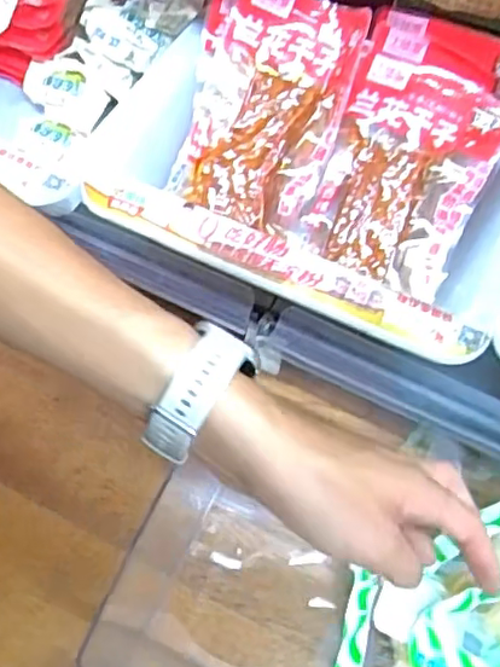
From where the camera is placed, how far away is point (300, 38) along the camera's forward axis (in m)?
0.44

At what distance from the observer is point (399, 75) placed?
452 millimetres

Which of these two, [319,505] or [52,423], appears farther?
[52,423]

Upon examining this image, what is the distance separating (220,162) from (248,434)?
21.2 cm

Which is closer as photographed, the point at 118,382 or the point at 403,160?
the point at 118,382

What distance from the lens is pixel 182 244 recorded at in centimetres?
39.4

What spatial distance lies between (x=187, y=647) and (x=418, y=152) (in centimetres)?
34.9

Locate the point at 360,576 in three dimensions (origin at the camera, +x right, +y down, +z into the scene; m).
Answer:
(0.070, 0.158, 0.467)

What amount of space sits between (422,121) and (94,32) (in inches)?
9.85

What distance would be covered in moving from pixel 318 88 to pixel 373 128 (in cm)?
4.6

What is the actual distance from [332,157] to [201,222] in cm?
11.2

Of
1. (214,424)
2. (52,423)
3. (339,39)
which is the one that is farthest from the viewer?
(52,423)

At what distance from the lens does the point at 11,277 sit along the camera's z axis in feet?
0.98

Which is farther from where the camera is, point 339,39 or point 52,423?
point 52,423

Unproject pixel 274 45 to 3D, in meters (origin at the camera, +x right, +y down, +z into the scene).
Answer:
(0.014, -0.182, 0.448)

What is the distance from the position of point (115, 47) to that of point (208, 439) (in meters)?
0.34

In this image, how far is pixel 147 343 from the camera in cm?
29.9

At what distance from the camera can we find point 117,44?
0.51 meters

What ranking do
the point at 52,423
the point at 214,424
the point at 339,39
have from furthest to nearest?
the point at 52,423 > the point at 339,39 > the point at 214,424

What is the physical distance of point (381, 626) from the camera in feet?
1.46

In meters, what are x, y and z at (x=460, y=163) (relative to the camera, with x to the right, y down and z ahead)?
(0.130, -0.106, 0.452)

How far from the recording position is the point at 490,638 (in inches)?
18.13

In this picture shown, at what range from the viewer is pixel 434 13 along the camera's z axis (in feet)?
1.46
